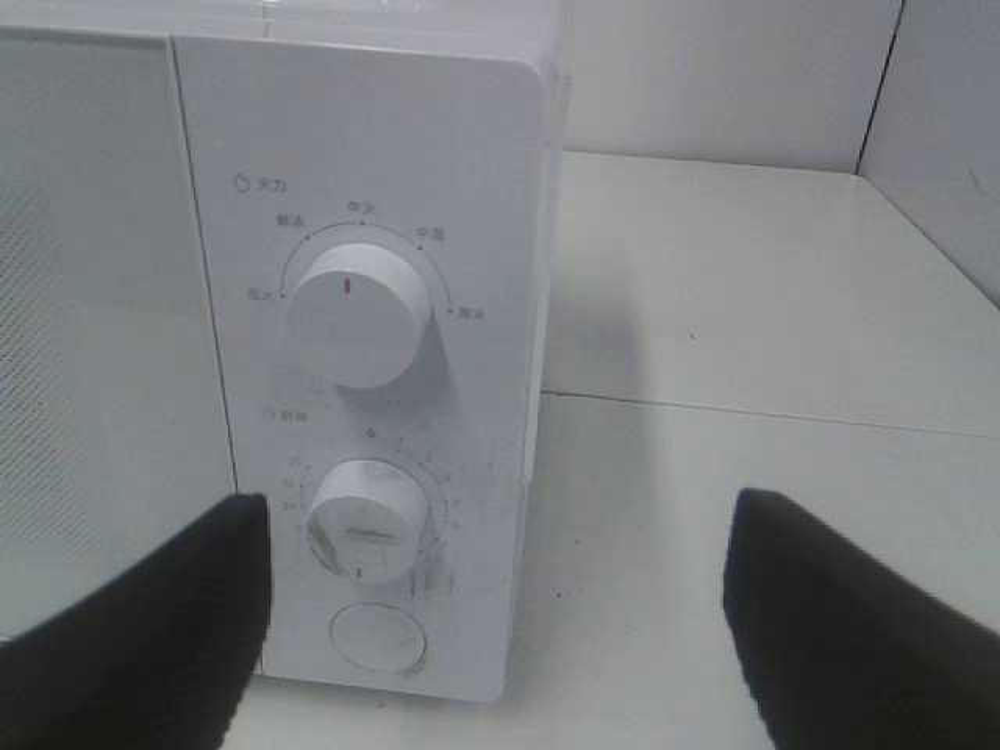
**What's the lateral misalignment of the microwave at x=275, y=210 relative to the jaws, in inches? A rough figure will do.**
2 in left.

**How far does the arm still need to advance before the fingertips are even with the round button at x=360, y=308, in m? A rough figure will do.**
Approximately 0.09 m.

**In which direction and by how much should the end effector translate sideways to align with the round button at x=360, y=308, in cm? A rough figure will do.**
3 cm left.

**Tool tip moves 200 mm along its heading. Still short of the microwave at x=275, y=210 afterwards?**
No.

